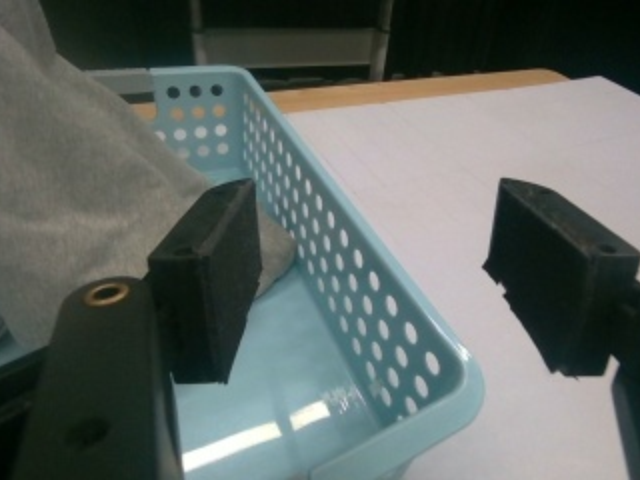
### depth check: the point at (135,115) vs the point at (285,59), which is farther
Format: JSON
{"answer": "point at (285,59)"}

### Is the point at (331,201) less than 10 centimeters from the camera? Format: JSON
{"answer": false}

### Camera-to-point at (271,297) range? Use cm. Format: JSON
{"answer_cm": 26.5}

